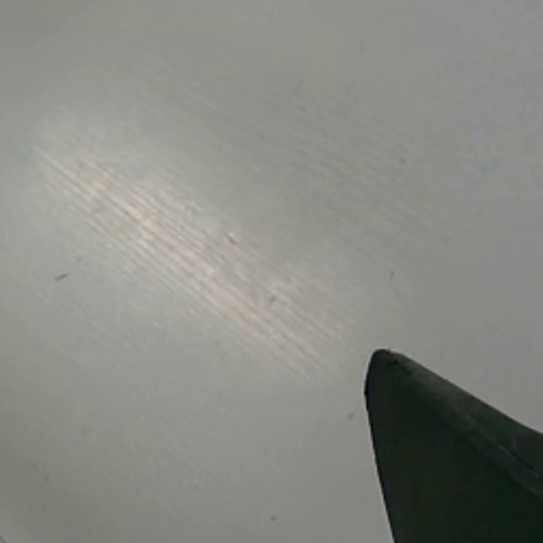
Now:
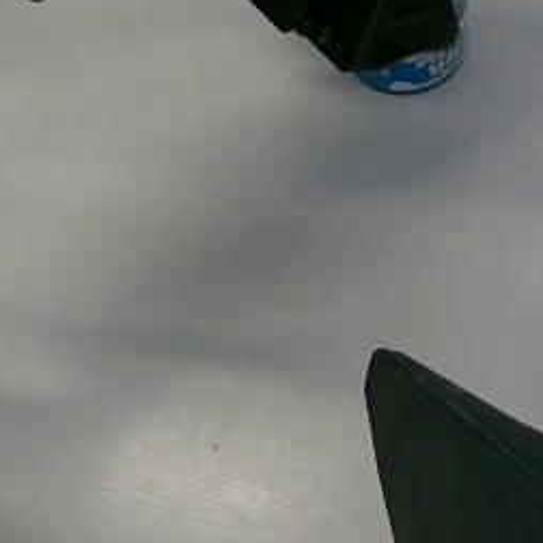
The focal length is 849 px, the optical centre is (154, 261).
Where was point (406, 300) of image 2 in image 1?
out of view
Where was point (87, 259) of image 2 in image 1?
[263, 135]
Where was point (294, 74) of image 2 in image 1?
out of view
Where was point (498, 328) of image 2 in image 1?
out of view
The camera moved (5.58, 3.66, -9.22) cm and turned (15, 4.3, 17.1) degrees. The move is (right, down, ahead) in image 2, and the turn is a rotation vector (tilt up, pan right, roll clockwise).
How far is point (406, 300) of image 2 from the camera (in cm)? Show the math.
Match in image 1: out of view, so can't triangulate
Depth ≈ 42.1 cm
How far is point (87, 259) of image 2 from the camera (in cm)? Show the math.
Match in image 1: (263, 135)
Lens distortion: small
Corrected for the turn = (263, 135) rotated by (-15, -4.3, -17.1) degrees = (190, 339)
Shift in x = 190 − 87 = 103 px
Pixels from centre = 190 − 154 = 36 px
Depth = (focal length × move right − pixels from centre × move ahead) ÷ shift = (849 × 5.58 − 36 × (-9.22)) ÷ 103 = (4737.42 − (-331.92)) ÷ 103 = 5069.34 ÷ 103 = 49.2 cm
